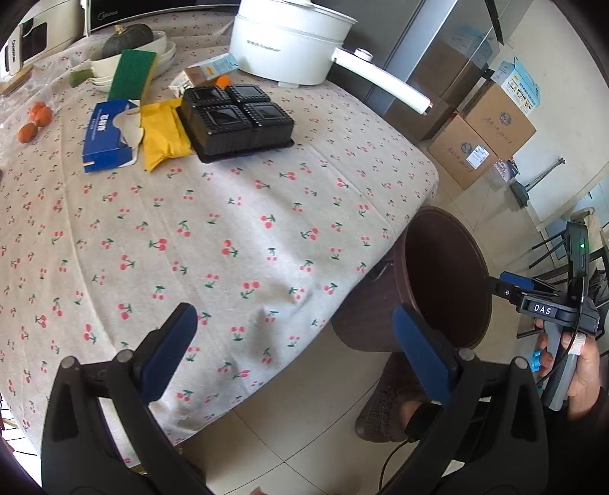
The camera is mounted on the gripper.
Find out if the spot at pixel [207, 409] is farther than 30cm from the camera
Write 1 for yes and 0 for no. 0
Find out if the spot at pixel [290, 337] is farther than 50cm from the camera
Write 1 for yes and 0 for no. 0
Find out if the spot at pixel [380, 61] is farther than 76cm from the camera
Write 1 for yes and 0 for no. 0
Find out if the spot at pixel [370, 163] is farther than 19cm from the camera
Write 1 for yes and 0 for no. 1
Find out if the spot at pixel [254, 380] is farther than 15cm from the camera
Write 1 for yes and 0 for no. 1
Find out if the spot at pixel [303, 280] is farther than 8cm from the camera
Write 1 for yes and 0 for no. 1
